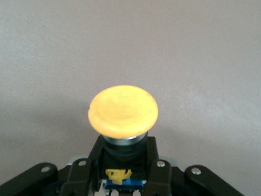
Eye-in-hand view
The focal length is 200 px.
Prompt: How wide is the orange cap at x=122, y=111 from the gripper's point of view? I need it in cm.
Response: 3.8

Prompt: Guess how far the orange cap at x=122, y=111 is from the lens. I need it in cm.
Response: 10.9

